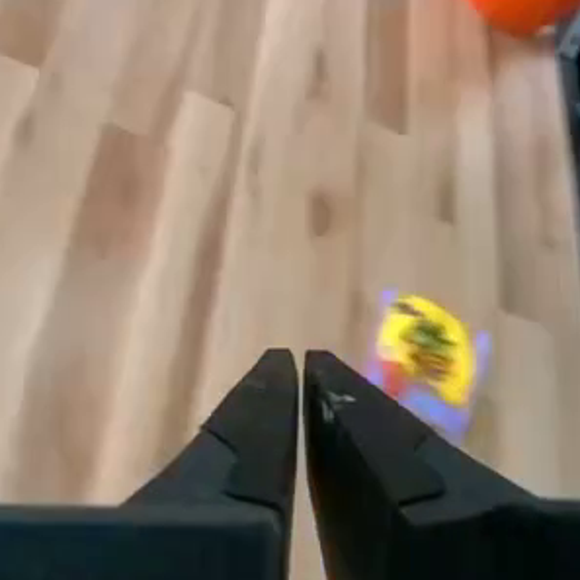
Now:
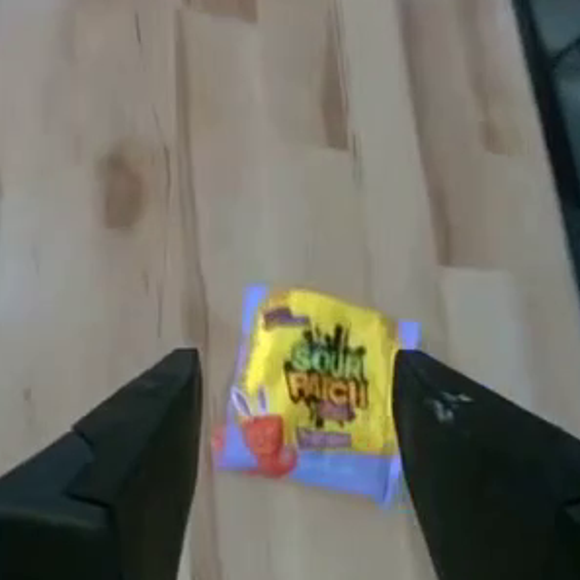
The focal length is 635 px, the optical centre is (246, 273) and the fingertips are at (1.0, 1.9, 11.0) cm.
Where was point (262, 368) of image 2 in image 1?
[392, 334]
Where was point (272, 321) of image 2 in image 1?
[400, 309]
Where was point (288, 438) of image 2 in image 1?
[405, 379]
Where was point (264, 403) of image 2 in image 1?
[393, 354]
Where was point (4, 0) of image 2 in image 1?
[269, 95]
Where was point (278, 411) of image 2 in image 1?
[401, 360]
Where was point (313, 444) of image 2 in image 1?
[419, 387]
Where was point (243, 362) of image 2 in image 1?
[381, 329]
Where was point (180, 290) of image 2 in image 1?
[348, 280]
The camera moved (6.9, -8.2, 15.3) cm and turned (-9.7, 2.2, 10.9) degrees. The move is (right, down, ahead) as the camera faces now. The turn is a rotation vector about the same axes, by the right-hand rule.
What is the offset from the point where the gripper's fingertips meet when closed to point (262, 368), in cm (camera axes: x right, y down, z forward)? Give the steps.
Match in image 1: (392, 334)
Lens distortion: small
Without the rotation = (392, 334) rotated by (9.7, -2.2, -10.9) degrees = (365, 201)
Shift in y = 201 - 368 = -167 px
Pixels from centre = 201 - 273 = -72 px
Depth = (focal length * move down - pixels from centre * move ahead) / shift = (635 * (-8.2) - (-72) * 15.3) / (-167) = (-5207 - (-1101.6)) / (-167) = -4105.4 / (-167) = 24.6 cm
Right of the camera = (x - centre x) * depth / focal length = (262 - 246) * 24.6 / 635 = 0.6 cm
Down from the camera = (y - centre y) * depth / focal length = (368 - 273) * 24.6 / 635 = 3.7 cm
From the fingertips = (right, down, depth) - fingertips = (0.6, 3.7, 24.6) - (1.0, 1.9, 11.0) = (-0.4, 1.8, 13.6) cm
Would closing now pinch that exact spot? no
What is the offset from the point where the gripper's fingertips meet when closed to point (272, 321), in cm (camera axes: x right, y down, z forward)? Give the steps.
Match in image 1: (400, 309)
Lens distortion: small
Without the rotation = (400, 309) rotated by (9.7, -2.2, -10.9) degrees = (369, 174)
Shift in y = 174 - 321 = -147 px
Pixels from centre = 174 - 273 = -99 px
Depth = (focal length * move down - pixels from centre * move ahead) / shift = (635 * (-8.2) - (-99) * 15.3) / (-147) = (-5207 - (-1514.7)) / (-147) = -3692.3 / (-147) = 25.1 cm
Right of the camera = (x - centre x) * depth / focal length = (272 - 246) * 25.1 / 635 = 1.0 cm
Down from the camera = (y - centre y) * depth / focal length = (321 - 273) * 25.1 / 635 = 1.9 cm
From the fingertips = (right, down, depth) - fingertips = (1.0, 1.9, 25.1) - (1.0, 1.9, 11.0) = (0.0, 0.0, 14.1) cm
Would closing now pinch that exact spot? no
